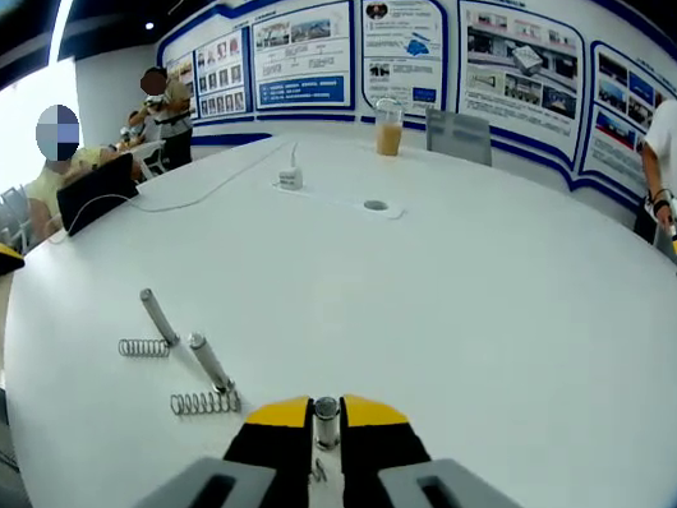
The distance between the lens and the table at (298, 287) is 26.3 cm.
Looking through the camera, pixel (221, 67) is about 243.3 cm away.
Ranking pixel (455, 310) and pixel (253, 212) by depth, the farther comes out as pixel (253, 212).
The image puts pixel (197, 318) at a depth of 22.2 cm.
